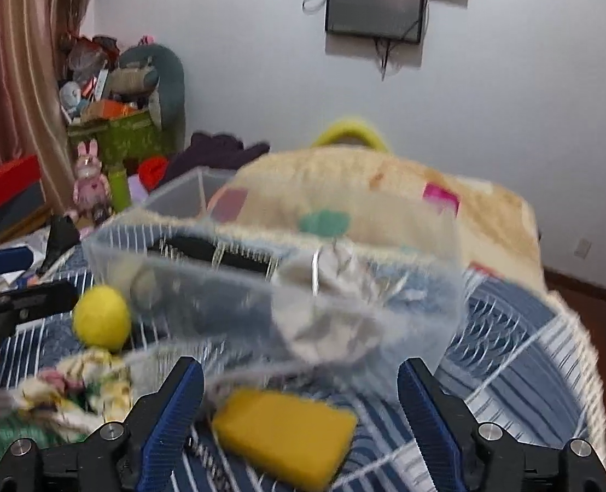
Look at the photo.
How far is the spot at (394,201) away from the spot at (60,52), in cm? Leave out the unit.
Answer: 210.6
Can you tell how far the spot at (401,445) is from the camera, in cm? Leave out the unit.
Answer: 16.1
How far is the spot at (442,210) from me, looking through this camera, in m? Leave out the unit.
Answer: 0.277
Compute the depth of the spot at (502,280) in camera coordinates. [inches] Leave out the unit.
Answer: 10.7
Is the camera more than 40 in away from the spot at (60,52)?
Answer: Yes
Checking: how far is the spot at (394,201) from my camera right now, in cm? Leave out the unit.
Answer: 29.2
